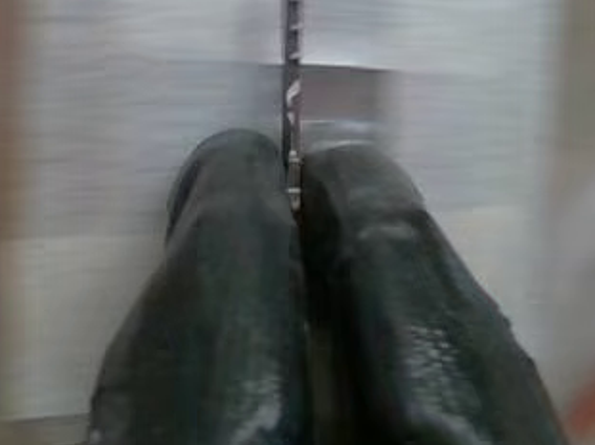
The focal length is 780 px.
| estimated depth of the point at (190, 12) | 10.4 centimeters. |
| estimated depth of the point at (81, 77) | 10.0 centimeters. |
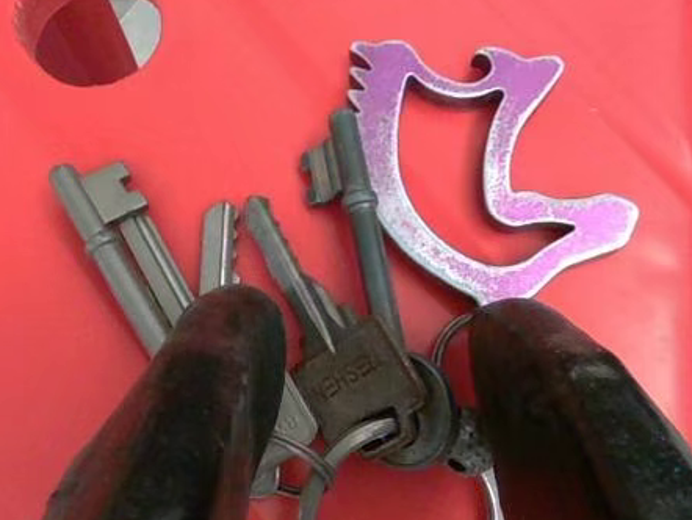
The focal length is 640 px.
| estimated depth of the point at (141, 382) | 6.8 centimeters. |
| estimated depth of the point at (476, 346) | 9.9 centimeters. |
